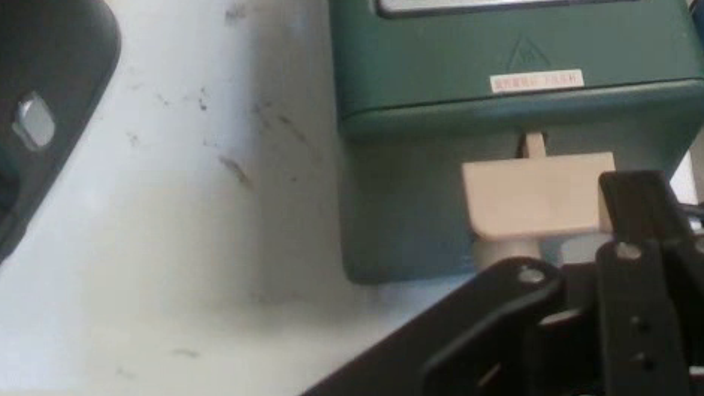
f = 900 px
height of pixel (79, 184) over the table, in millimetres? 0
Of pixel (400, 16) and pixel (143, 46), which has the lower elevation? pixel (143, 46)
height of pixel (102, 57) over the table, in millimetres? 19
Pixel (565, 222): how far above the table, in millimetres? 146
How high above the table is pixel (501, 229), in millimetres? 145
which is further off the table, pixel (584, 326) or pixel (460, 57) pixel (584, 326)
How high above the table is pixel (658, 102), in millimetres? 155
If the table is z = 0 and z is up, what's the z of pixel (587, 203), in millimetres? 146
